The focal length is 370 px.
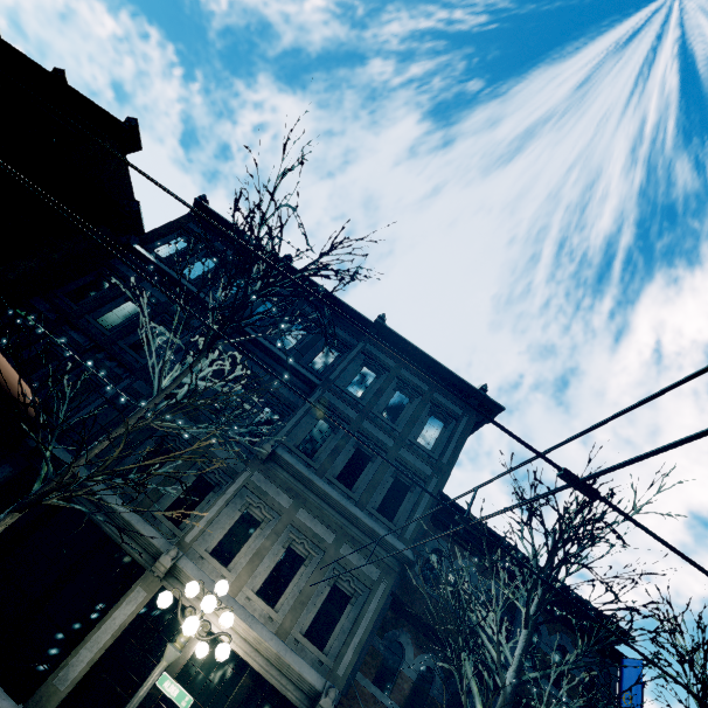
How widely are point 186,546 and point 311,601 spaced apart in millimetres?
3631

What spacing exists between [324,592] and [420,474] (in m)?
4.68

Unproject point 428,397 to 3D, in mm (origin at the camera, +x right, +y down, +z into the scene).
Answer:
(2916, 1748, 14730)

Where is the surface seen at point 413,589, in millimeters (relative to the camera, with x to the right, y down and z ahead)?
(1750, 7009, 11145)

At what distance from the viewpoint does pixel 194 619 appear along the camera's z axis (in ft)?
18.4

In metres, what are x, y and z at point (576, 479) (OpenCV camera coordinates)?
(1.38, 0.78, 2.32)

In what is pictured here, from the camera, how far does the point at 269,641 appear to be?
29.6 ft

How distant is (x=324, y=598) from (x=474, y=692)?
428 cm

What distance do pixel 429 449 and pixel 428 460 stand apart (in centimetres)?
60

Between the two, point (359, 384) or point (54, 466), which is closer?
point (54, 466)

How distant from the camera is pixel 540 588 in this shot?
25.8ft

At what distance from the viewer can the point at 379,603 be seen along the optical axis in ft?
33.8

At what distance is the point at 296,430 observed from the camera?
12.6m

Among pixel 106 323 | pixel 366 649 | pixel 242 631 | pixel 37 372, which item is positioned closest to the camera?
pixel 242 631

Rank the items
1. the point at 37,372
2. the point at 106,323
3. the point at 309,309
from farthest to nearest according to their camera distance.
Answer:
the point at 309,309 > the point at 106,323 > the point at 37,372

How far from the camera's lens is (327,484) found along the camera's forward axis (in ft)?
39.2

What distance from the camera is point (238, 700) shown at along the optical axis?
854 centimetres

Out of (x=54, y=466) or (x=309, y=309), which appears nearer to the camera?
(x=54, y=466)

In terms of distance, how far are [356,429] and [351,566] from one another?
4.18 metres

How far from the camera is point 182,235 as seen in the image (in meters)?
16.5

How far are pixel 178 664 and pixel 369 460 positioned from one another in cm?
710

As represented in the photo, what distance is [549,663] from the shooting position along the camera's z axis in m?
11.1

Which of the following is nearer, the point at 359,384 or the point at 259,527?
the point at 259,527
